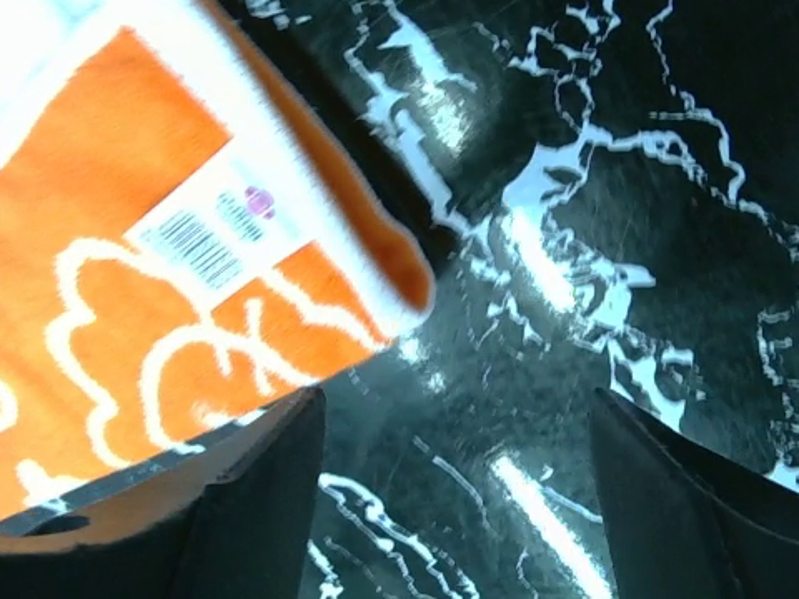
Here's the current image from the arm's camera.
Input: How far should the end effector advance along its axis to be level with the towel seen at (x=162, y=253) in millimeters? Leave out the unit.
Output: 52
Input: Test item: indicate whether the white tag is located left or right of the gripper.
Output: left
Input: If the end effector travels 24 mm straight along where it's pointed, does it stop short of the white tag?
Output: Yep.
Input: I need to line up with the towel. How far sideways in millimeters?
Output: 83 left
